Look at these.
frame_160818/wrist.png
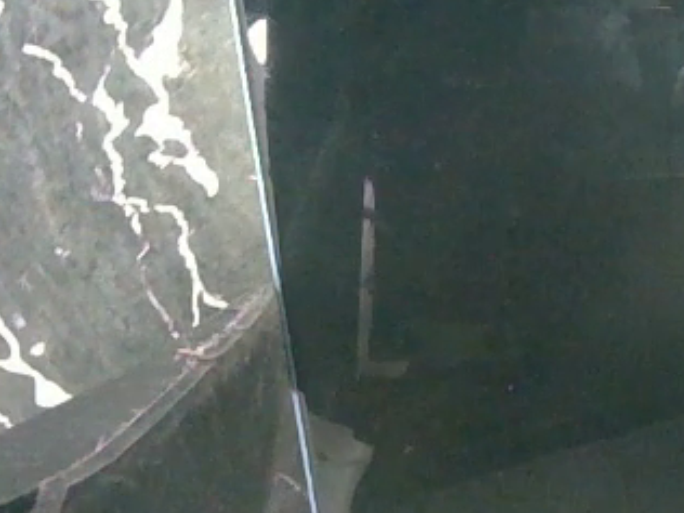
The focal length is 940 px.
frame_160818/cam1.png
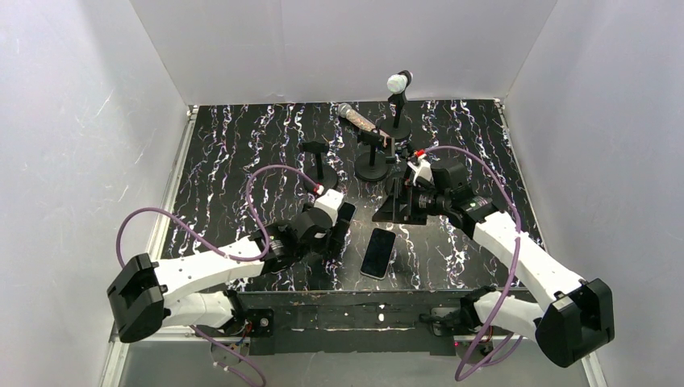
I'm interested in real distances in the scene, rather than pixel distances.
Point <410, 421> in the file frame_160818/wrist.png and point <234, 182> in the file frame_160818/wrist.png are 10.9 cm apart.
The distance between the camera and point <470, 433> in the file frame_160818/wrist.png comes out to 15.4 cm.
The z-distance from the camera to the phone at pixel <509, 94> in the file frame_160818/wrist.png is 13.2 cm.
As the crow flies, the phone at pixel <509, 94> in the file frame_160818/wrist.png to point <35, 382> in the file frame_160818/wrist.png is 16.8 cm.
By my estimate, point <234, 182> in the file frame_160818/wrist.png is 24.7 cm from the camera.
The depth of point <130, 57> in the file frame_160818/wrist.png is 24.9 cm.
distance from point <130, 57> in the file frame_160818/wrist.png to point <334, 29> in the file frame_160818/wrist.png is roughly 12.7 cm
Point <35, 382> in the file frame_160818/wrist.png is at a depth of 25.7 cm.
